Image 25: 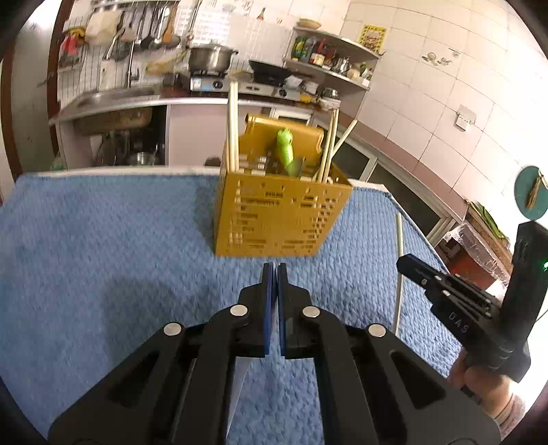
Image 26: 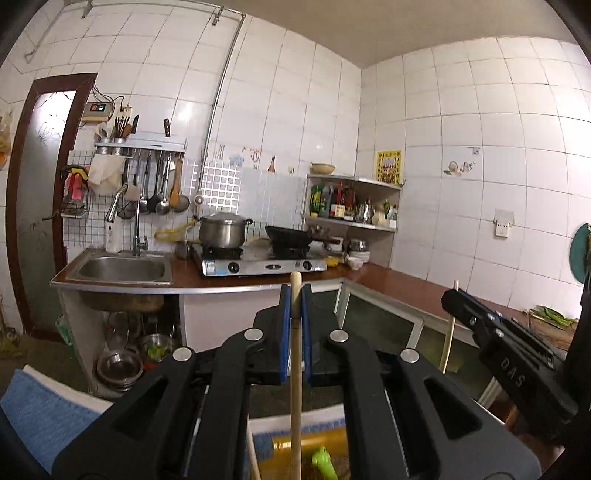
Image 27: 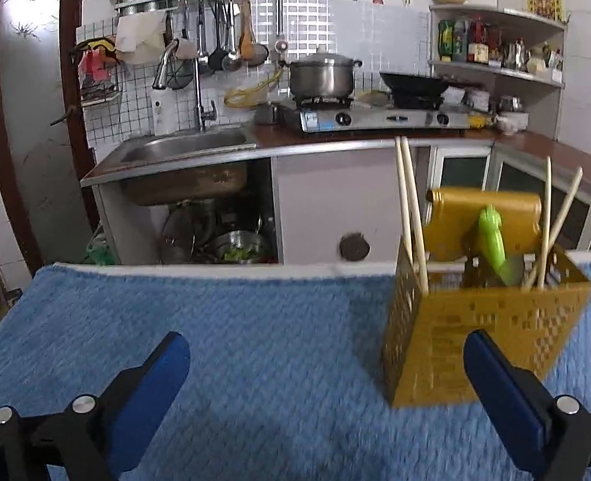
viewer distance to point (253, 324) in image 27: 0.349 metres.
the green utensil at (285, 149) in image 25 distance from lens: 0.245 metres.
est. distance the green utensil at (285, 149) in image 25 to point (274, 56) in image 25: 1.655 metres.
